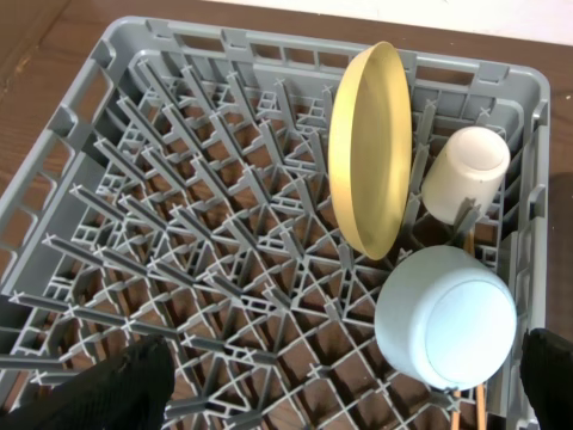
[request] Align with the yellow plate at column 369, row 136: left or right?
A. left
B. right
[reply] B
[request] Say the depth of the yellow plate.
A. 306 cm
B. 37 cm
C. 75 cm
D. 152 cm
[reply] B
